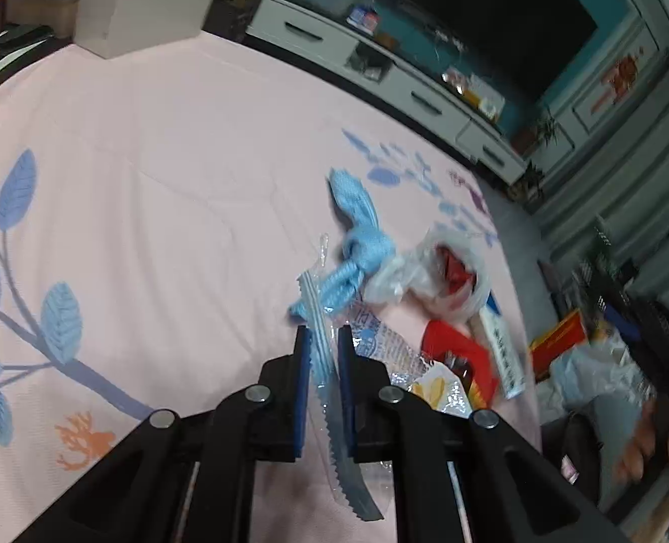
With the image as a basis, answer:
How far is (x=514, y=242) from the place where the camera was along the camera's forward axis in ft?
5.69

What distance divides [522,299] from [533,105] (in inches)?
58.61

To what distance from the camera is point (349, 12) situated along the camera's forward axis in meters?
1.28

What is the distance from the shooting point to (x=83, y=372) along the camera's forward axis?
4.18 inches

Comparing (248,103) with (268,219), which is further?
(248,103)

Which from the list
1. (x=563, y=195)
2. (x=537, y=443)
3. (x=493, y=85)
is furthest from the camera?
(x=563, y=195)

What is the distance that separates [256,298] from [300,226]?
7.5 cm

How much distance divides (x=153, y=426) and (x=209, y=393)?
0.279 feet

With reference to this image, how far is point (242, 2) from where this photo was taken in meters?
1.21

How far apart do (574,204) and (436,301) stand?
264.7cm

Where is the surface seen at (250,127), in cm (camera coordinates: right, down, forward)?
(-8.2, -14.0, 27.1)

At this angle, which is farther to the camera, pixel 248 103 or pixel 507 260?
pixel 507 260

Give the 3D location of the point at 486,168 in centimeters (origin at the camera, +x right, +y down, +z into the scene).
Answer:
(111.2, -73.5, 196.5)

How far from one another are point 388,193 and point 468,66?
78.50 inches

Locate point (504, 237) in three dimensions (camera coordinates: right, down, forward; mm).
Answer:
(1032, -197, 1664)

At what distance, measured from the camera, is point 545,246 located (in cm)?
215.6

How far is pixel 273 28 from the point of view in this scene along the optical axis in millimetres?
1306

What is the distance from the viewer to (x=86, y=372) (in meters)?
0.11

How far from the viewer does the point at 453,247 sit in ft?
0.72

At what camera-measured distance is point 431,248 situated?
0.23 m

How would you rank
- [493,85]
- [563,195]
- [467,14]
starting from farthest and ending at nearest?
[563,195]
[493,85]
[467,14]

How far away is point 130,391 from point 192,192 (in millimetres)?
140

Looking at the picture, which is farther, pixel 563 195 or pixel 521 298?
pixel 563 195
